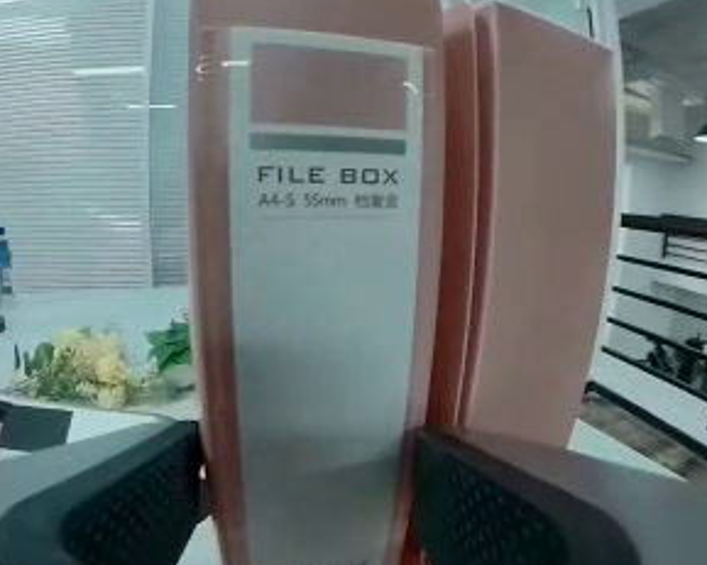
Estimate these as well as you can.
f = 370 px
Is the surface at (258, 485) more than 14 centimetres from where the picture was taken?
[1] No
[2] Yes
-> 1
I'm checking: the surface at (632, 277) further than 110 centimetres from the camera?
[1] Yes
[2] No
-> 1
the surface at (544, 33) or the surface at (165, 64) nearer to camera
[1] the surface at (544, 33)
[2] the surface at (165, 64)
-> 1
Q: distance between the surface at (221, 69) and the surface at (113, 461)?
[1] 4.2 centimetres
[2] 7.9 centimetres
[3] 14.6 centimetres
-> 2
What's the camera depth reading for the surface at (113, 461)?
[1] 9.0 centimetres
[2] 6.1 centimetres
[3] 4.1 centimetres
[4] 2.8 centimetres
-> 2
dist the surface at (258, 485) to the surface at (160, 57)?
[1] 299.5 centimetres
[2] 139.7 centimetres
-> 2
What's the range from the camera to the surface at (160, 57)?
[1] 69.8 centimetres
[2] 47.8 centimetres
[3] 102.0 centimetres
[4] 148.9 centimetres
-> 3
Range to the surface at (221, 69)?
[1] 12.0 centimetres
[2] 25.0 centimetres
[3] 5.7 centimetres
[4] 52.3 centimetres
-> 3
